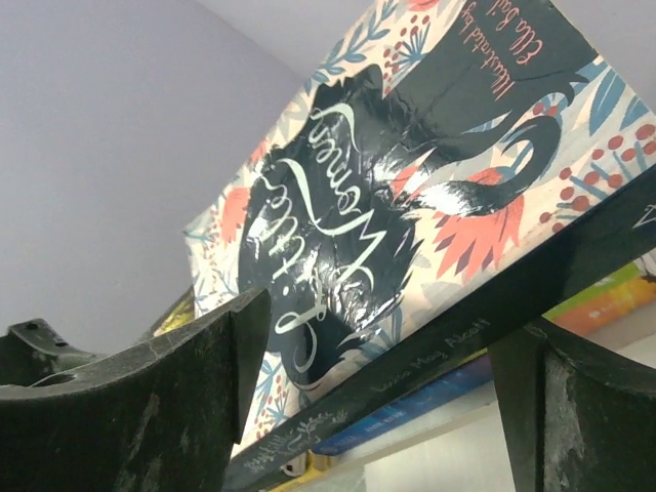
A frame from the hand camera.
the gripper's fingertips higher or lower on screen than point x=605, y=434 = higher
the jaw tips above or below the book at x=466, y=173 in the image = below
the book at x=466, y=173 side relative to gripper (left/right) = right
